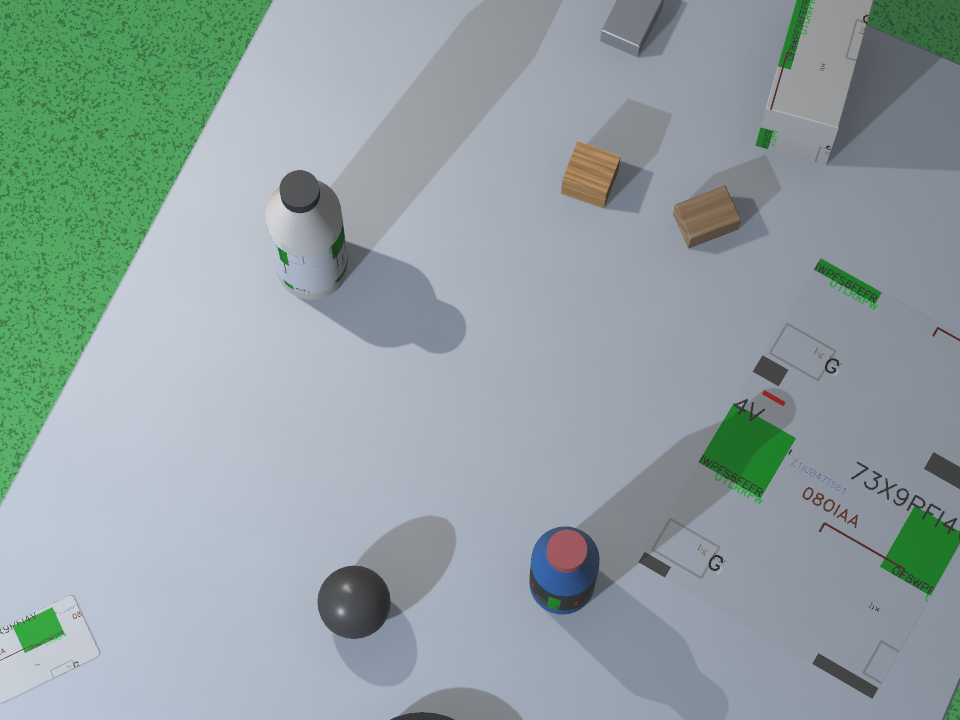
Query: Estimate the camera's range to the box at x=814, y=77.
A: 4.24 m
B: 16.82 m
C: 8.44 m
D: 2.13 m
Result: D
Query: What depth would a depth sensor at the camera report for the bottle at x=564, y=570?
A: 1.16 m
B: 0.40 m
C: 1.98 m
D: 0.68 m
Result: C
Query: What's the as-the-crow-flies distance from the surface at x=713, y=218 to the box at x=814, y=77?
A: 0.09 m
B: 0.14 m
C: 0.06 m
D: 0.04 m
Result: B
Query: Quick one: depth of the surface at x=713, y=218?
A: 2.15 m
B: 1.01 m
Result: A
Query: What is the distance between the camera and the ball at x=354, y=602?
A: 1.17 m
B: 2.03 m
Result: B
